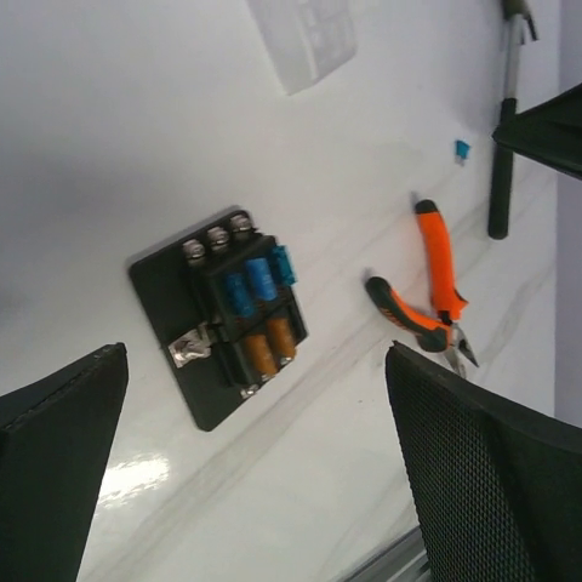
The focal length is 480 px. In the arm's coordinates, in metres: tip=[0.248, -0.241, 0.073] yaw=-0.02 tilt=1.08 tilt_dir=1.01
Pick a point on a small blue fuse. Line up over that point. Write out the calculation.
Small blue fuse: at (262, 284)
Going straight down, the gripper lands at: (131, 334)
Gap right in the image ≈ 0.048 m
Gap up in the image ≈ 0.020 m
Image right, in the arm's axes = (cos(yaw), sin(yaw)) = (cos(-0.02), sin(-0.02)) = (1.000, -0.020)
Image up, in the arm's axes = (-sin(yaw), cos(yaw)) = (0.020, 1.000)
Move = gap right × image right + gap up × image up = 0.048 × (1.000, -0.020) + 0.020 × (0.020, 1.000) = (0.048, 0.019) m
Goal = tip + move = (0.248, -0.241) + (0.048, 0.019) = (0.296, -0.222) m
Distance to move = √(0.048² + 0.019²) = 0.052 m
Lined up before moving (within 0.02 m)? 0.052 ≥ 0.02, so no
